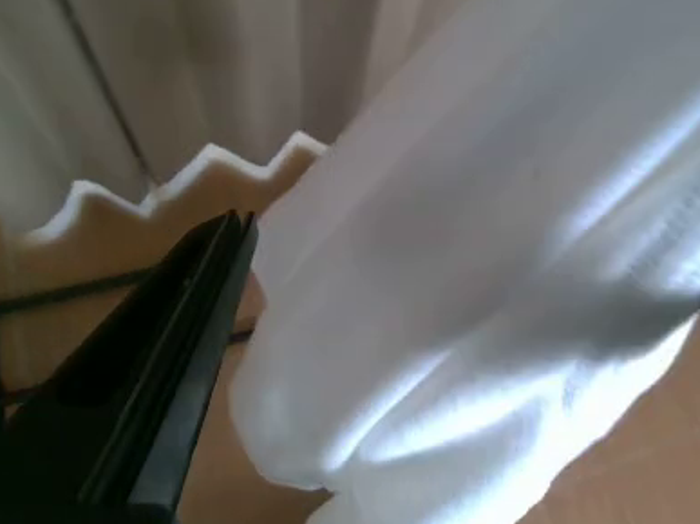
Input: Which of the surface at x=71, y=132 and the surface at x=167, y=165 is at the greater distance from the camera?
a: the surface at x=71, y=132 b: the surface at x=167, y=165
Output: b: the surface at x=167, y=165
Input: the depth at the surface at x=38, y=111?
a: 40.0 cm b: 98.5 cm c: 62.8 cm d: 25.5 cm
Output: b: 98.5 cm
Input: I'd like the distance from the camera to the surface at x=252, y=156.
a: 187.9 cm b: 123.8 cm
Output: b: 123.8 cm
Input: I want to know how far the surface at x=140, y=235 is from the surface at x=167, y=165.
a: 16.0 cm b: 24.3 cm
Output: a: 16.0 cm
Input: The surface at x=140, y=235 — depth?
a: 122.9 cm b: 32.5 cm c: 63.2 cm d: 239.2 cm
Output: a: 122.9 cm
